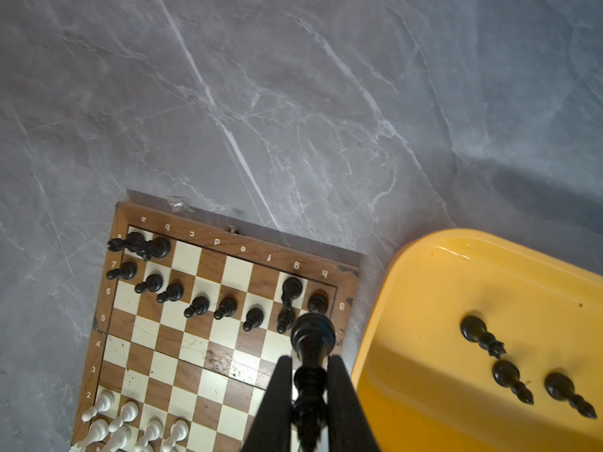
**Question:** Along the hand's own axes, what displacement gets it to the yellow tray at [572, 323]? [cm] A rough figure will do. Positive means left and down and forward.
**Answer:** (-22, +9, +10)

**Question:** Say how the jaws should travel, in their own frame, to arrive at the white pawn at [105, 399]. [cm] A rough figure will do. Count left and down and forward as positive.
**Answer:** (+19, +18, +10)

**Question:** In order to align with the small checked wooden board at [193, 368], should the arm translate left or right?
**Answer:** left

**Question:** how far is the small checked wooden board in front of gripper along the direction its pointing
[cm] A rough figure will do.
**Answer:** 11

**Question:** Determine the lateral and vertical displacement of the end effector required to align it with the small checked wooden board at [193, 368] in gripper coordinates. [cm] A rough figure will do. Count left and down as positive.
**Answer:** (+11, +15)

